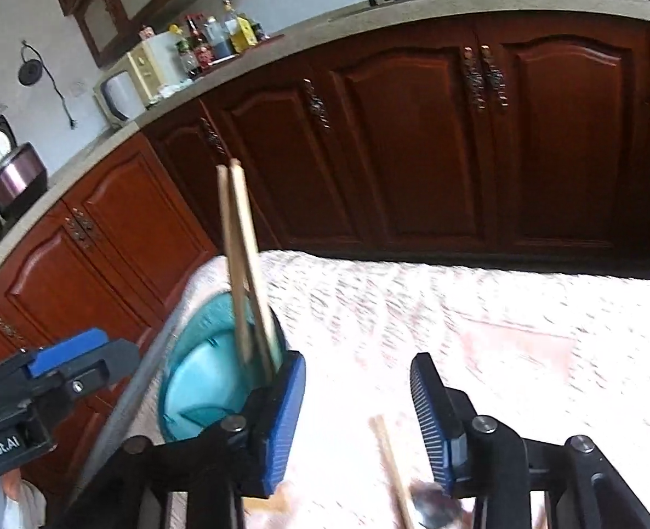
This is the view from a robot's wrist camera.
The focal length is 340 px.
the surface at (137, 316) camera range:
117 cm
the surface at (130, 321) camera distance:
113 cm
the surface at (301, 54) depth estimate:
70 cm
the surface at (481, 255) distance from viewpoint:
94 cm
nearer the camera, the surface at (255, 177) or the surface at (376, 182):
The surface at (376, 182)
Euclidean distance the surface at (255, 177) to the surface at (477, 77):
75 cm
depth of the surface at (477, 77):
59 cm
